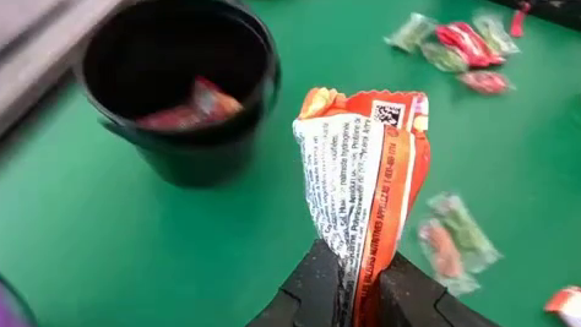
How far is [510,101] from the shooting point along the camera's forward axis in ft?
1.493

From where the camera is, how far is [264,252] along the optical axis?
0.348 m

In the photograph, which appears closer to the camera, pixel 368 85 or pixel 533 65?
pixel 368 85

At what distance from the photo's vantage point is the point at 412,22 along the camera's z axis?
1.673 ft

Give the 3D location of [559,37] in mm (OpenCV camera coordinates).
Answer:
(364, -171, 521)

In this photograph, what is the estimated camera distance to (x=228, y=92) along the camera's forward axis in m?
0.411

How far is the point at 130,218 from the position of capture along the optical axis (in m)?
0.361

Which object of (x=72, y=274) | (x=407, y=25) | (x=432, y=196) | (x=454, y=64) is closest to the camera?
(x=72, y=274)

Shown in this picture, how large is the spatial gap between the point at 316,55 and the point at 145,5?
203 mm

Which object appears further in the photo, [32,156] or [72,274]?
[32,156]

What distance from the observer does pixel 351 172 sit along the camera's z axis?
9.2cm

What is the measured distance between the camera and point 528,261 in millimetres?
350

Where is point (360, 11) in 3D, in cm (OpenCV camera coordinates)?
(9.3, -19.8, 52.5)

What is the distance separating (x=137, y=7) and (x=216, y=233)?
20.0cm

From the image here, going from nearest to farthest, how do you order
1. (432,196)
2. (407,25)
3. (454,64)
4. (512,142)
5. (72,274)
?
(72,274) < (432,196) < (512,142) < (454,64) < (407,25)

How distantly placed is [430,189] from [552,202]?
12.7 cm

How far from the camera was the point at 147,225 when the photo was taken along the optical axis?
35.8 centimetres

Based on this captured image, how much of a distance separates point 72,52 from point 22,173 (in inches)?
5.77

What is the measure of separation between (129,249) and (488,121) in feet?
1.286

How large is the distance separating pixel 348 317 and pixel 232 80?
0.361 metres

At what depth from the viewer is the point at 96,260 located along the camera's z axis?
0.340 metres

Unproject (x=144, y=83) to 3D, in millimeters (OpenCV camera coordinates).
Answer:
(-135, -73, 383)

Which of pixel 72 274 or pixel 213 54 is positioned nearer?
pixel 72 274
